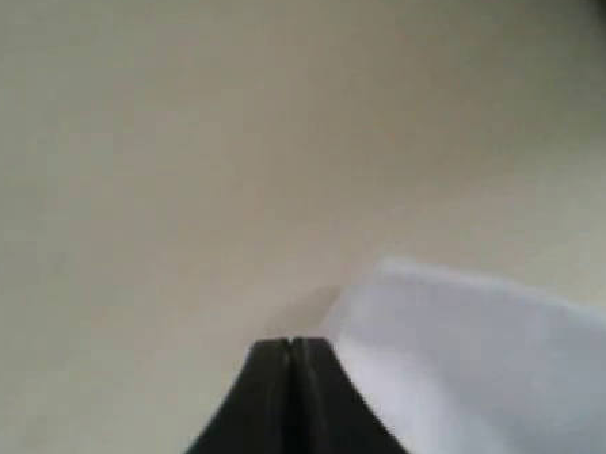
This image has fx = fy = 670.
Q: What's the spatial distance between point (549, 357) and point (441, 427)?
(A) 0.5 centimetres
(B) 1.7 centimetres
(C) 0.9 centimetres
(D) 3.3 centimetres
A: (D)
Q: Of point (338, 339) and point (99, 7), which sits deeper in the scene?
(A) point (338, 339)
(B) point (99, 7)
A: (B)
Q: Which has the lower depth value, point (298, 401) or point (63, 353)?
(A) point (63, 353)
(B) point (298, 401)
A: (B)
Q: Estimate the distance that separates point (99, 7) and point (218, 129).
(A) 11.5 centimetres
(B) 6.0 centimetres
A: (B)
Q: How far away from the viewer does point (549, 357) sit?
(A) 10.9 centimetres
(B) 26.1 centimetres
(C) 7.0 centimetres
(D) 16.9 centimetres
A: (D)
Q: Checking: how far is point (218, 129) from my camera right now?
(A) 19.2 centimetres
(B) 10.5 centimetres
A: (A)
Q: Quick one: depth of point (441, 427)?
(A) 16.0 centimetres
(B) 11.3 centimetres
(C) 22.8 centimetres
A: (A)
